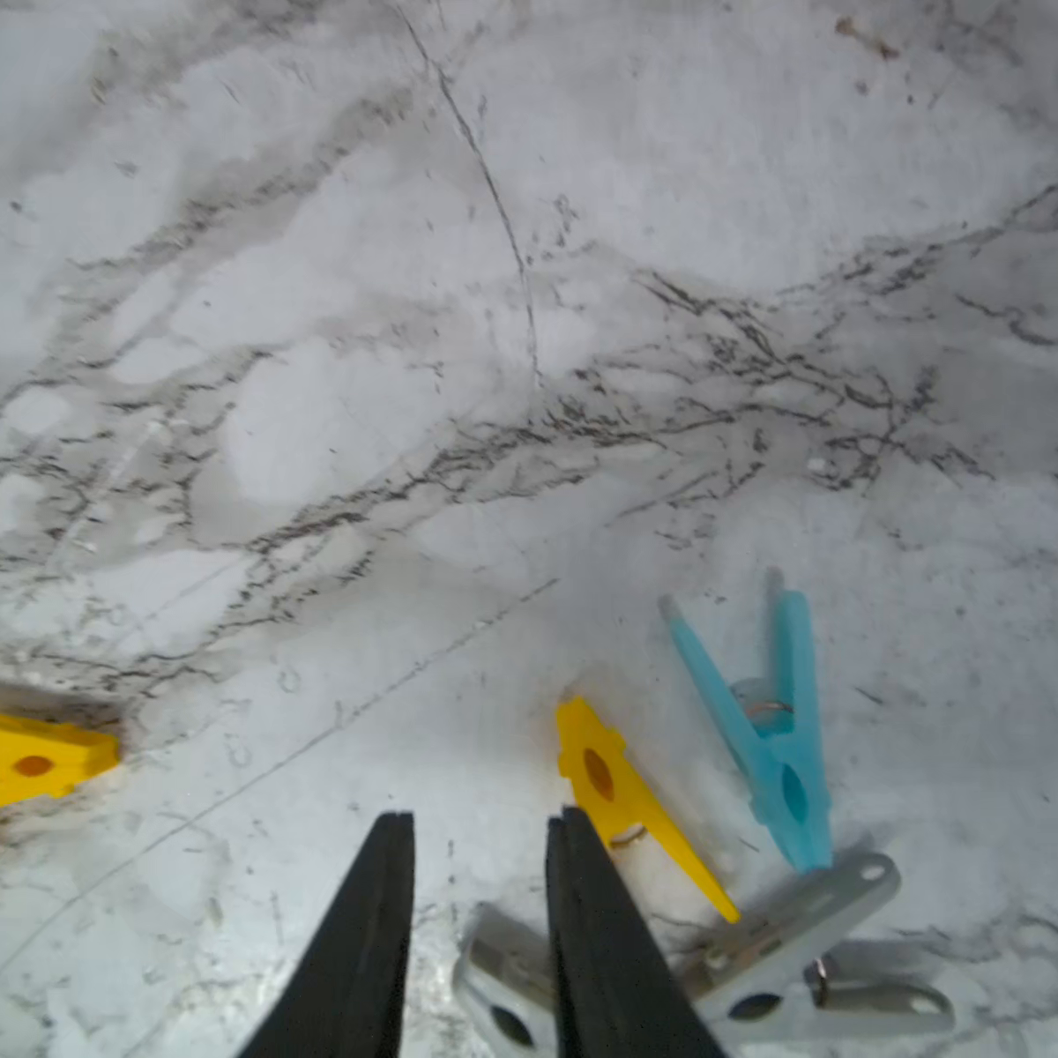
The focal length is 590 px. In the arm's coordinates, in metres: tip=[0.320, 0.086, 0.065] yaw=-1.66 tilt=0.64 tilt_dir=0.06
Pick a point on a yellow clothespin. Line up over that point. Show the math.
Yellow clothespin: at (626, 806)
Spot straight below the gripper: (505, 768)
Gap right in the image ≈ 0.028 m
Gap up in the image ≈ -0.003 m
Image right, in the arm's axes = (cos(yaw), sin(yaw)) = (cos(-1.66), sin(-1.66)) = (-0.089, -0.996)
Image up, in the arm's axes = (-sin(yaw), cos(yaw)) = (0.996, -0.089)
Move = gap right × image right + gap up × image up = 0.028 × (-0.089, -0.996) + (-0.003) × (0.996, -0.089) = (-0.005, -0.028) m
Target = tip + move = (0.320, 0.086) + (-0.005, -0.028) = (0.315, 0.058) m
Distance to move = √((-0.005)² + (-0.028)²) = 0.028 m
Lined up to begin with (within 0.02 m)? 0.028 ≥ 0.02, so no
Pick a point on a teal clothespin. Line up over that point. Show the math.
Teal clothespin: at (776, 741)
Spot straight below the gripper: (505, 768)
Gap right in the image ≈ 0.061 m
Gap up in the image ≈ 0.011 m
Image right, in the arm's axes = (cos(yaw), sin(yaw)) = (cos(-1.66), sin(-1.66)) = (-0.089, -0.996)
Image up, in the arm's axes = (-sin(yaw), cos(yaw)) = (0.996, -0.089)
Move = gap right × image right + gap up × image up = 0.061 × (-0.089, -0.996) + 0.011 × (0.996, -0.089) = (0.006, -0.062) m
Target = tip + move = (0.320, 0.086) + (0.006, -0.062) = (0.326, 0.024) m
Distance to move = √(0.006² + (-0.062)²) = 0.062 m
Lined up to begin with (within 0.02 m)? 0.062 ≥ 0.02, so no
